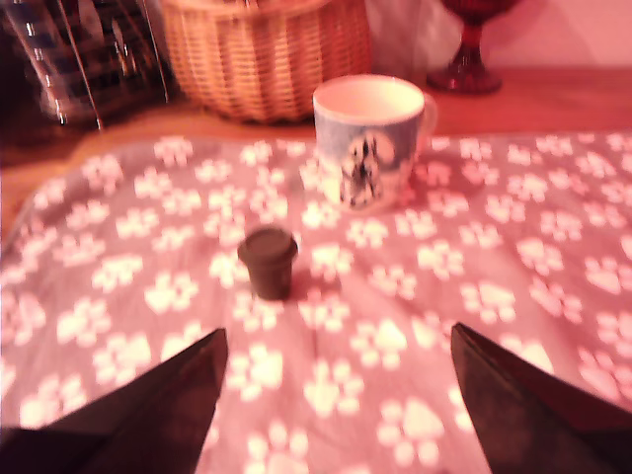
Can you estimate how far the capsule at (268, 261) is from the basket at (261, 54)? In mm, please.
252 mm
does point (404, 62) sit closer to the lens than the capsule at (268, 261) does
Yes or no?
no
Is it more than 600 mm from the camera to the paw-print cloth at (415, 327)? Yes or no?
no
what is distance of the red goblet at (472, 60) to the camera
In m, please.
0.547 m
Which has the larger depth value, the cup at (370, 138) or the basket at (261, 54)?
the basket
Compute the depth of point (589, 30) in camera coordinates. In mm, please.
581 mm
